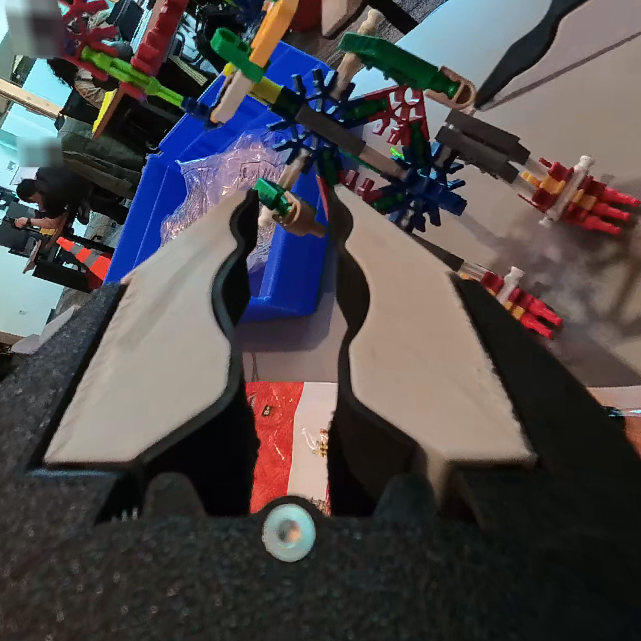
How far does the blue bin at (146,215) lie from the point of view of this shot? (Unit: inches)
around 20.9 in
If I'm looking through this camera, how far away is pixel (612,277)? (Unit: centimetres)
around 18.8 cm
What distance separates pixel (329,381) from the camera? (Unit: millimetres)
around 311 mm
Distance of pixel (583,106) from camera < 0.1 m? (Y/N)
N
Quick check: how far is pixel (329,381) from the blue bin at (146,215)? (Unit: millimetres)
around 350 mm
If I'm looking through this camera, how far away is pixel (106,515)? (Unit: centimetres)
around 6.1 cm
